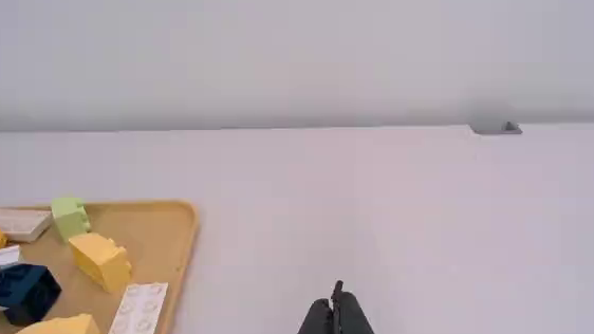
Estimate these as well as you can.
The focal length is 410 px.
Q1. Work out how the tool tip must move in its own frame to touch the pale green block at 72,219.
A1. 23.3 centimeters to the left, 13.0 centimeters down, 23.9 centimeters forward.

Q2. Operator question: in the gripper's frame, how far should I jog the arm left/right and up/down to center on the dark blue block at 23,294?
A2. 21.7 centimeters to the left, 13.3 centimeters down.

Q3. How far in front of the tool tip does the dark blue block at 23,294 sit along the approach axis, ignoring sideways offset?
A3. 14.8 centimeters.

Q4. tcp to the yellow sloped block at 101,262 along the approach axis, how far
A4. 17.9 centimeters.

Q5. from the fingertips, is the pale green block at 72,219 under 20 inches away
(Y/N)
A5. Y.

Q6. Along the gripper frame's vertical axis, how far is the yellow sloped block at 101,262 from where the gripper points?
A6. 13.0 centimeters down.

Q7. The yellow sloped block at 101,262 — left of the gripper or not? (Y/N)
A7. Y.

